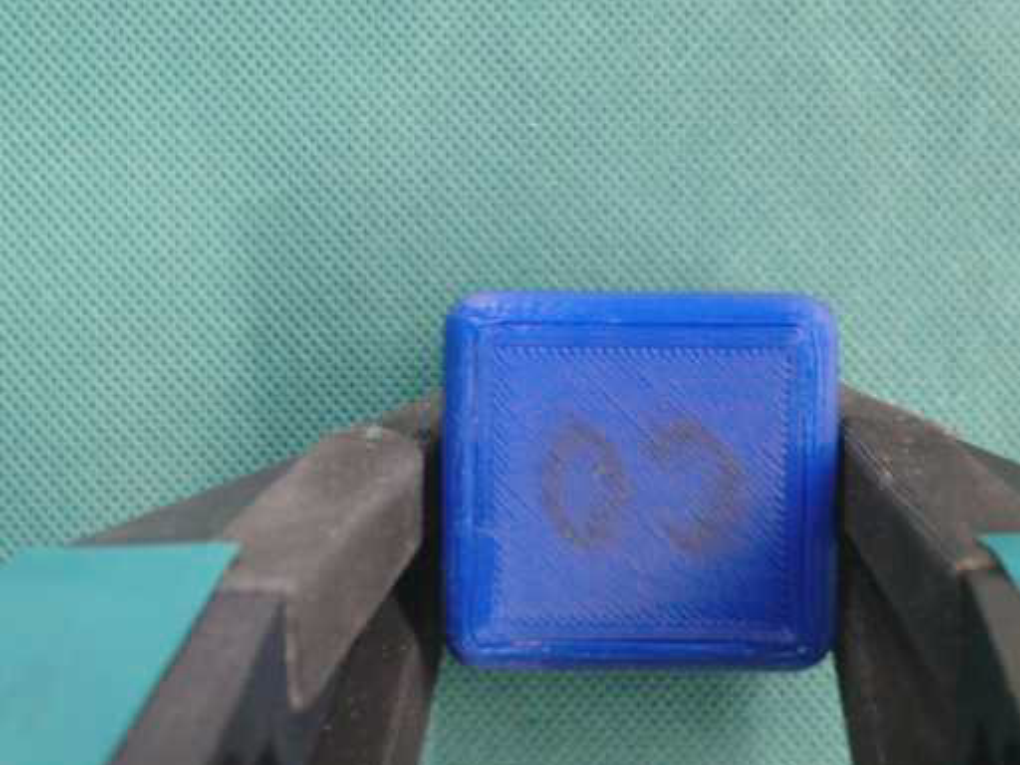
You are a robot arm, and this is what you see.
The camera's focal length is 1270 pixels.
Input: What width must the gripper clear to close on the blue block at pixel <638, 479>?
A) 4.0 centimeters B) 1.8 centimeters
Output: A
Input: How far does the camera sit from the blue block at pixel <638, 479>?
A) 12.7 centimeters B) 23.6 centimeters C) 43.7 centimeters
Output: A
